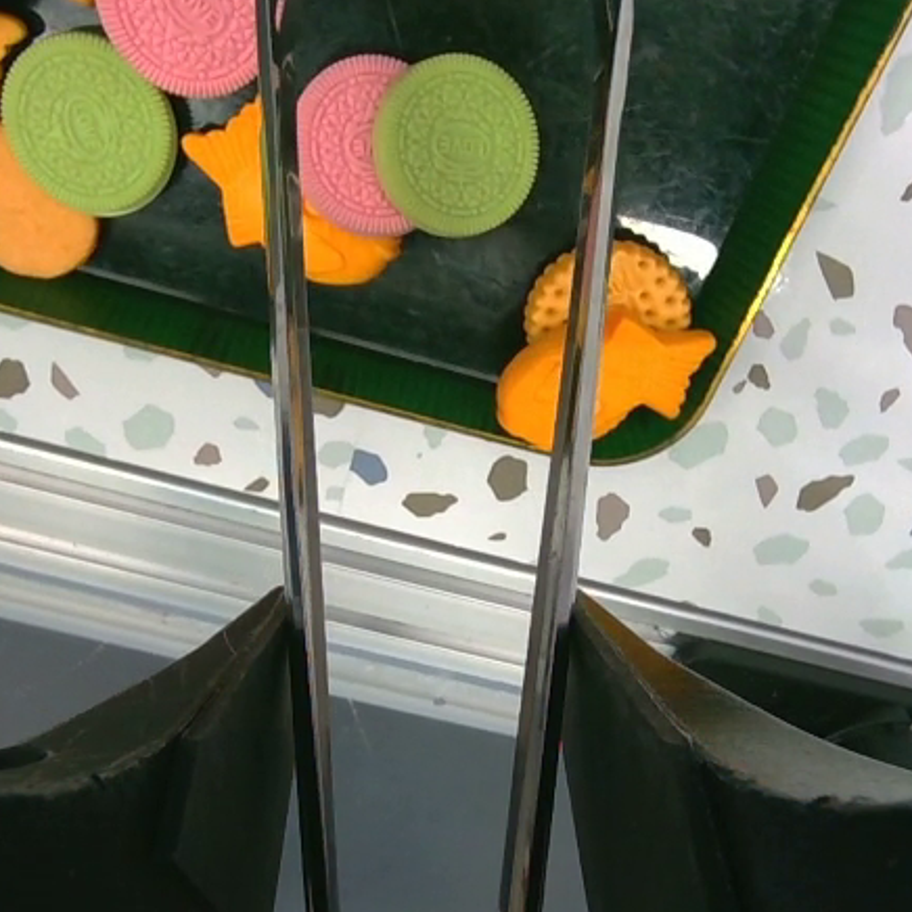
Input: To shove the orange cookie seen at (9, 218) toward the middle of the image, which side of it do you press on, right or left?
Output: Left.
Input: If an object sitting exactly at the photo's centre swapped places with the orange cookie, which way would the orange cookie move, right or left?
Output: Right.
